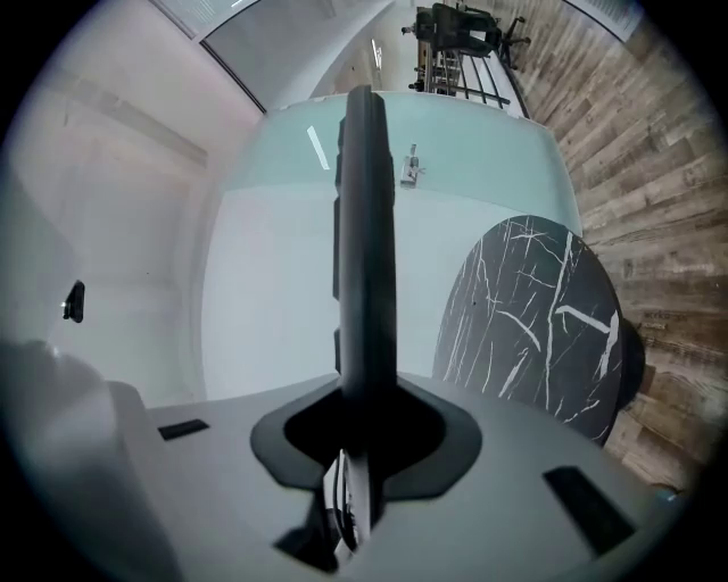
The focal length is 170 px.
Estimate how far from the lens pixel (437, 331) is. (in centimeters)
I'd say 81.7 cm.
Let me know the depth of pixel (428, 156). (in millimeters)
Approximately 695 mm.
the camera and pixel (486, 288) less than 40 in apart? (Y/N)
Y
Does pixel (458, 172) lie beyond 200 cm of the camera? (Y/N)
N
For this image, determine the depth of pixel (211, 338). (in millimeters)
About 1117 mm from the camera.
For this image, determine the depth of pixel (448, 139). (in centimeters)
Looks like 67.6 cm.
